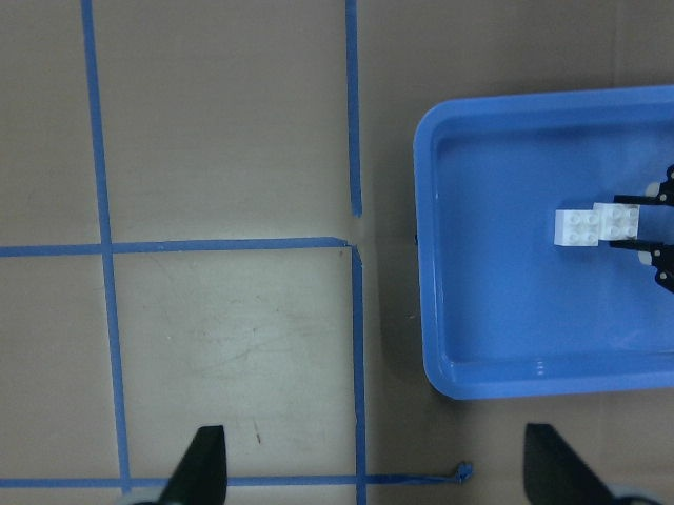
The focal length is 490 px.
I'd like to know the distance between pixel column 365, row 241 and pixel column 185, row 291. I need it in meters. 0.182
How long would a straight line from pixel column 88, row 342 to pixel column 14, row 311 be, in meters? 0.080
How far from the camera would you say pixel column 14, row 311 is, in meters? 0.481
